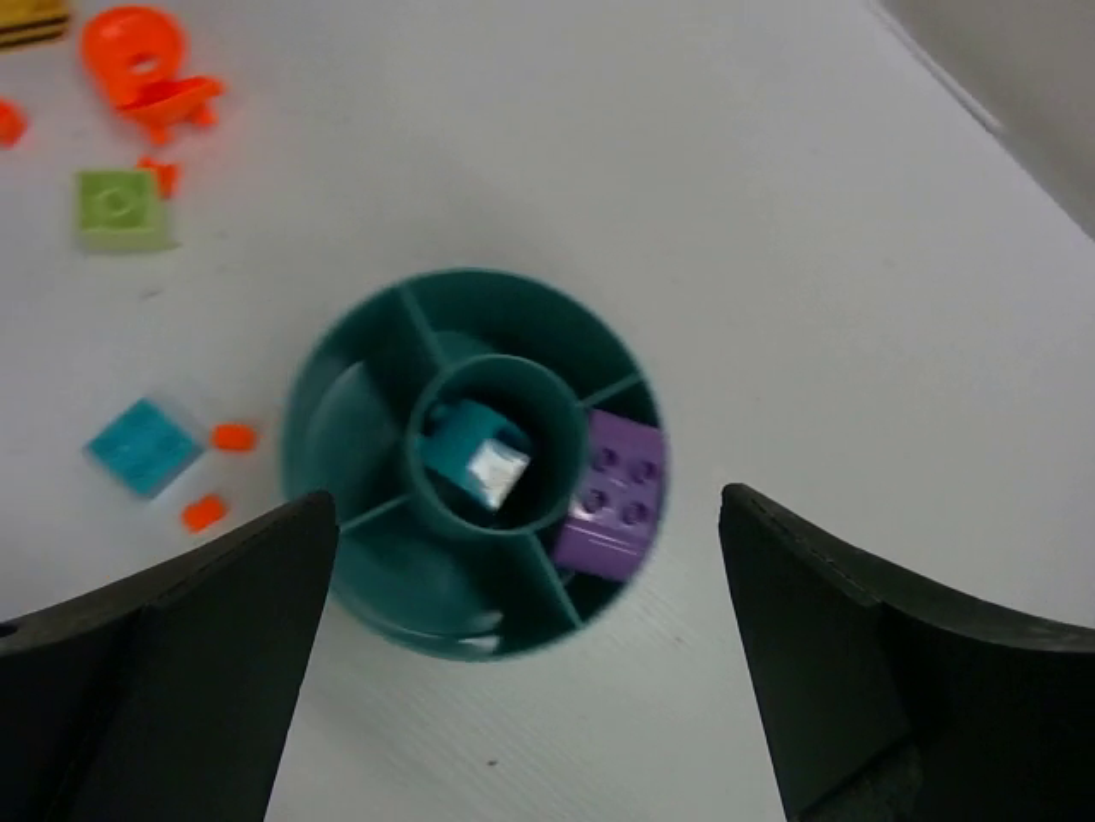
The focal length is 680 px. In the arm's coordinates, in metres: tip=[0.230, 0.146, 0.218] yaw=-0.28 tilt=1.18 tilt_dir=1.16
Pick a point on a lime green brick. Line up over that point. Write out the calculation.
Lime green brick: pixel (120, 206)
Where the gripper would land: (465, 542)
Gap right in the picture ~ -0.148 m
Gap up in the picture ~ 0.156 m
Picture right, in the arm's axes = (cos(yaw), sin(yaw)) = (cos(-0.28), sin(-0.28)) = (0.961, -0.276)
Picture up, in the arm's axes = (-sin(yaw), cos(yaw)) = (0.276, 0.961)
Move = gap right * picture right + gap up * picture up = -0.148 * (0.961, -0.276) + 0.156 * (0.276, 0.961) = (-0.099, 0.191) m
Target = tip + move = (0.230, 0.146) + (-0.099, 0.191) = (0.131, 0.337) m
Length of the move = sqrt((-0.099)**2 + 0.191**2) = 0.215 m
Lined up to begin with (within 0.02 m)? 0.215 >= 0.02, so no
